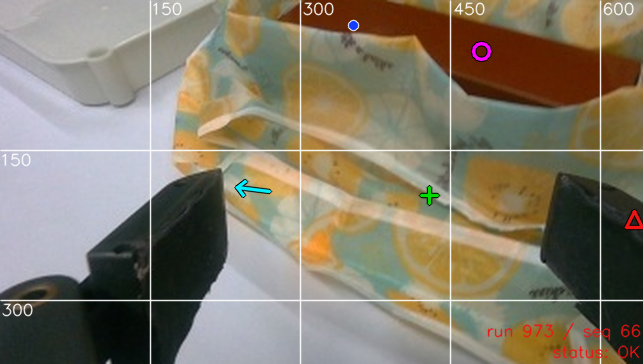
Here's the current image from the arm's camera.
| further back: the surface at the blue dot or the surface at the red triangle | the surface at the blue dot |
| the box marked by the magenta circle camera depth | 195 mm |
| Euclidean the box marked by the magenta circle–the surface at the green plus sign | 78 mm |
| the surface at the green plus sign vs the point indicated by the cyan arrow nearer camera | the surface at the green plus sign |
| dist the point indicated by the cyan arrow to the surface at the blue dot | 110 mm |
